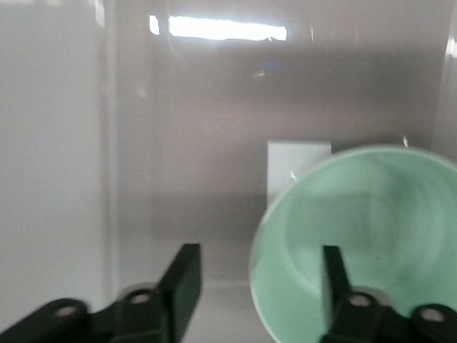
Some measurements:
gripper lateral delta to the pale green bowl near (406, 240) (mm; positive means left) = -82
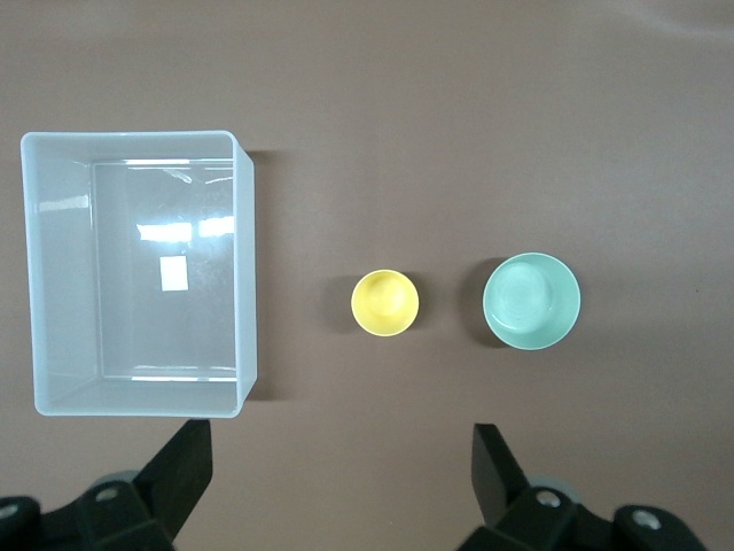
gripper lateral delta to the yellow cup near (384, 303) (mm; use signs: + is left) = -28
